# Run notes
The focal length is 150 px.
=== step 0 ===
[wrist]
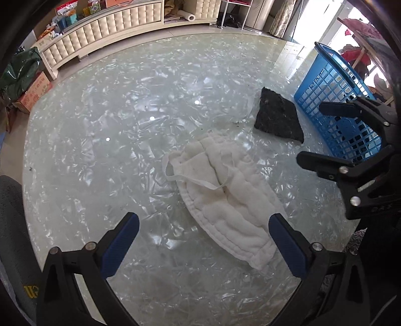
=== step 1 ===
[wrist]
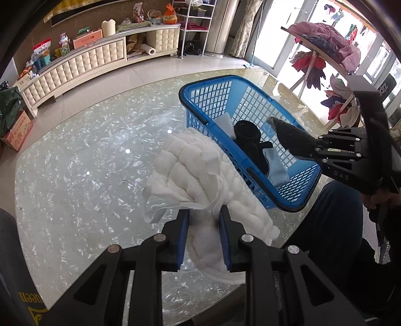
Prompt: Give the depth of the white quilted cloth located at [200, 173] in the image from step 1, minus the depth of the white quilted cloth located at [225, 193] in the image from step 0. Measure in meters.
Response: -0.042 meters

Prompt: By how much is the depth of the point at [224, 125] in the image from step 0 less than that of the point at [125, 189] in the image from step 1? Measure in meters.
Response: 0.068 meters

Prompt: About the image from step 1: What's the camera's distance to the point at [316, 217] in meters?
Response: about 0.287 meters

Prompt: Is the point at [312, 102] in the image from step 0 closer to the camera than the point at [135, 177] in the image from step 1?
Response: yes

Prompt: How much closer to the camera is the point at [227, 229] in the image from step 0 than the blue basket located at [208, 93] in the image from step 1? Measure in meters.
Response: 0.127 meters

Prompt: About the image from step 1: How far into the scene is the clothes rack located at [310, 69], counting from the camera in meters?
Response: about 0.621 meters

